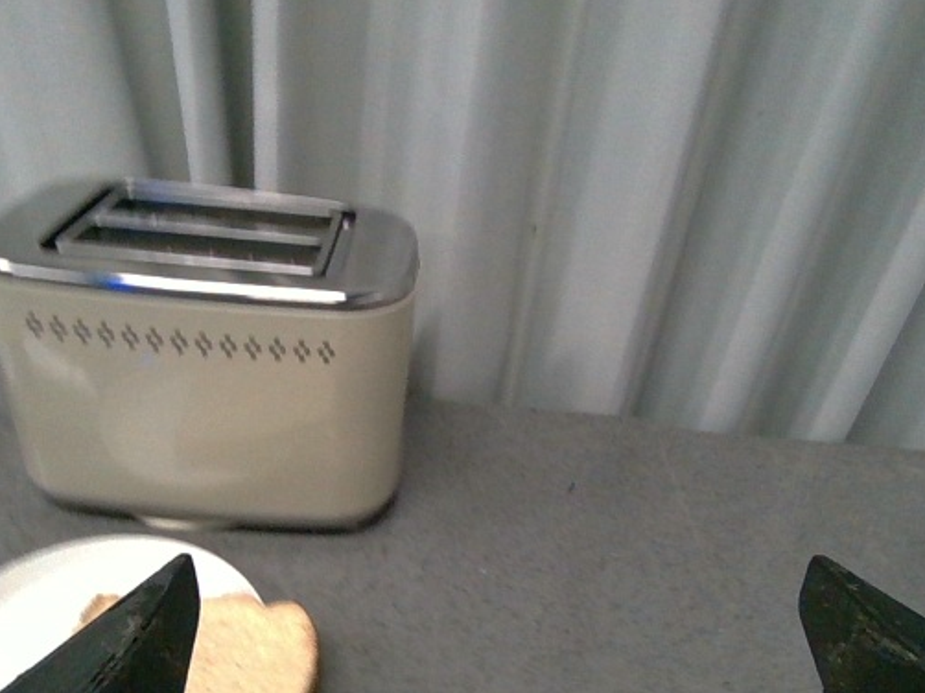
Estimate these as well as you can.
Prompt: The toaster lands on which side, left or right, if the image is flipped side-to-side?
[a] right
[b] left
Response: [a]

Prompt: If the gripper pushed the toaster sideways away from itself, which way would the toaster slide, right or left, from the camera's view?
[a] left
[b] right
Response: [a]

